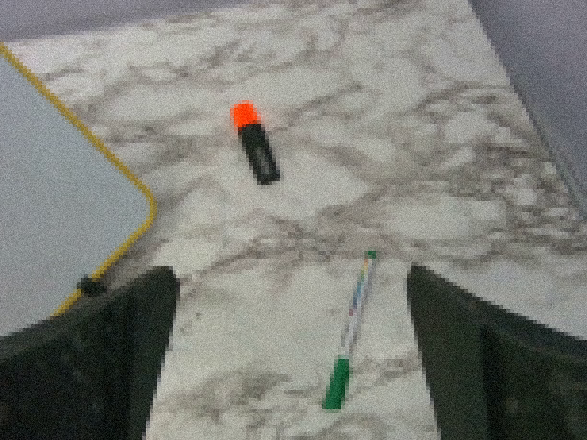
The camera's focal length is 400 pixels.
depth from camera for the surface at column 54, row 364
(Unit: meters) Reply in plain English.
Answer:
About 0.077 meters.
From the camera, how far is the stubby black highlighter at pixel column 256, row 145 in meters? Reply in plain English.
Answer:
Its depth is about 0.427 meters.
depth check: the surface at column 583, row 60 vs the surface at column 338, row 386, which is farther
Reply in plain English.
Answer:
The surface at column 583, row 60 lies farther out.
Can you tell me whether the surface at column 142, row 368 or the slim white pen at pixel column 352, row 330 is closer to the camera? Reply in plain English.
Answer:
the surface at column 142, row 368
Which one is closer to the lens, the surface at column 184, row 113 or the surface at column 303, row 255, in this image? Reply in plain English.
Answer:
I'd say the surface at column 303, row 255.
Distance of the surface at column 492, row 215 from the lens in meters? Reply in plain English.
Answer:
That's 0.377 meters.
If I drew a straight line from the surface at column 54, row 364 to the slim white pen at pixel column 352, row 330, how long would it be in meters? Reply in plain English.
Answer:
Roughly 0.286 meters in a straight line.
